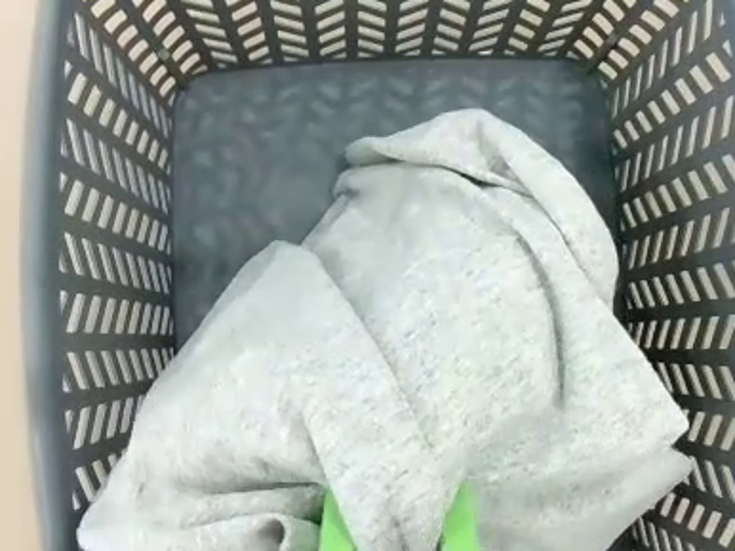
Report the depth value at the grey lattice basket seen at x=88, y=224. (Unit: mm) 213
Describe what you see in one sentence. My green-tipped gripper is at a crumpled, light grey piece of fabric in a dark grey plastic basket with slotted sides.
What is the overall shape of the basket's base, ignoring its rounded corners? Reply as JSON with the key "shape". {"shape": "rectangular"}
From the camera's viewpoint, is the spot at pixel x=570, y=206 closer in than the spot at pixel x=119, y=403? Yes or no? yes
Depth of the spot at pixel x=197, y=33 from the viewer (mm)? 270
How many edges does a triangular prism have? Nine edges
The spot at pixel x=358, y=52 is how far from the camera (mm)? 300
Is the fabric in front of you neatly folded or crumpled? The fabric is crumpled.
